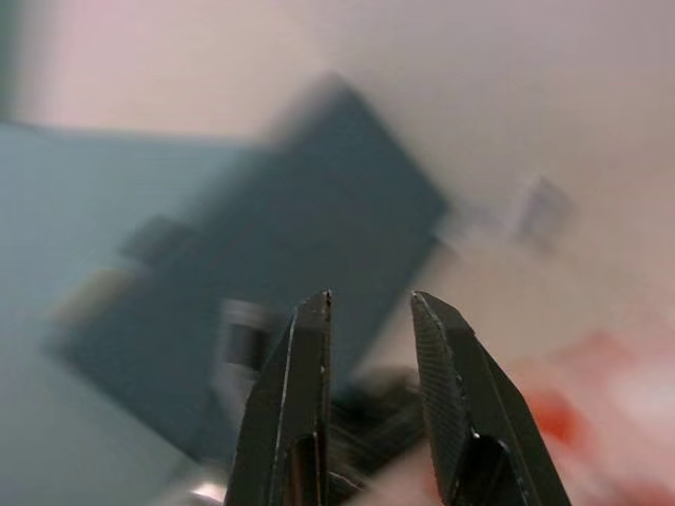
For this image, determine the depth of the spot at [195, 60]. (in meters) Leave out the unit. 0.883
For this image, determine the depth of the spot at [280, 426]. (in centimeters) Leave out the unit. 7.0
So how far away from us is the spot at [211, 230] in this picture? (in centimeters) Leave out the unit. 91.3
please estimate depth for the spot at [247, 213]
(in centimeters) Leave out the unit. 93.9
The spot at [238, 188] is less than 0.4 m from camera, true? nope
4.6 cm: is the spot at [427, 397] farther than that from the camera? yep
